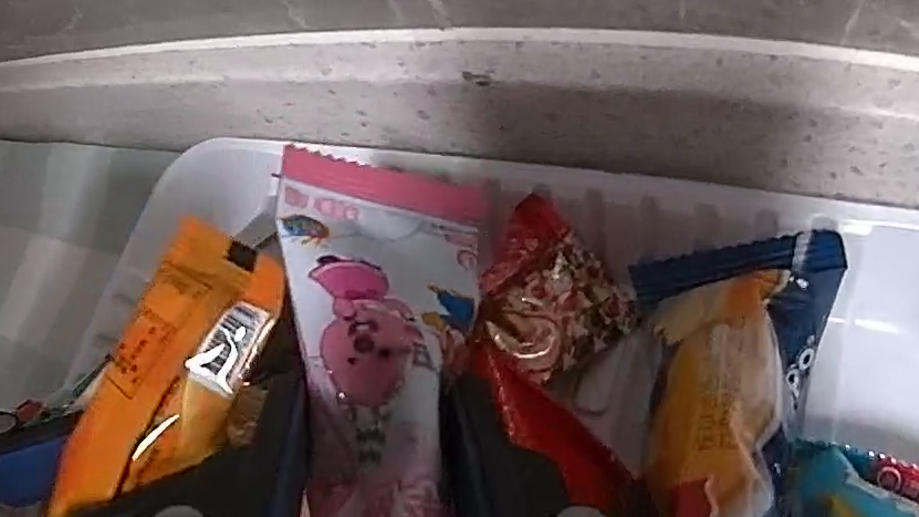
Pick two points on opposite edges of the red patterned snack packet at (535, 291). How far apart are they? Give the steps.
Physical span ≈ 3.6 cm
Endpoints: (498, 249), (592, 356)
Span in pixels = √((592 - 498)² + (356 - 249)²) = 142 px
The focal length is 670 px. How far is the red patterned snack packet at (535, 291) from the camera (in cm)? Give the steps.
Depth = focal length × physical span / span in pixels = 670 × 3.6 / 142 = 17.0 cm
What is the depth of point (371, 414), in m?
0.113
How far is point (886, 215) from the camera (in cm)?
12.7
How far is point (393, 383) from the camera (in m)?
0.116
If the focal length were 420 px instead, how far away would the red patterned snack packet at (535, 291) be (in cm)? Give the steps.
Depth = focal length × physical span / span in pixels = 420 × 3.6 / 142 = 10.6 cm
